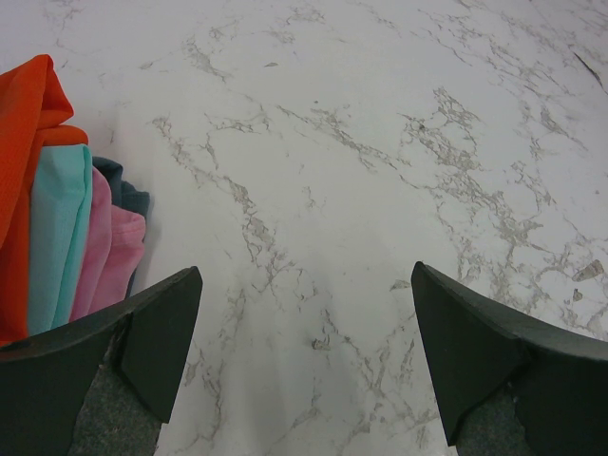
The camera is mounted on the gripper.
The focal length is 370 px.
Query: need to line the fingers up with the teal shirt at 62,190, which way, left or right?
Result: left
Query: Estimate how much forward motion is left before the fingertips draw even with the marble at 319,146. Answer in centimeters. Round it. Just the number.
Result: 15
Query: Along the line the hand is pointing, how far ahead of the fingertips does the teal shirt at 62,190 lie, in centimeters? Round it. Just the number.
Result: 5
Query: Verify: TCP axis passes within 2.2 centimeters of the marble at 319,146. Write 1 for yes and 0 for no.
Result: 0
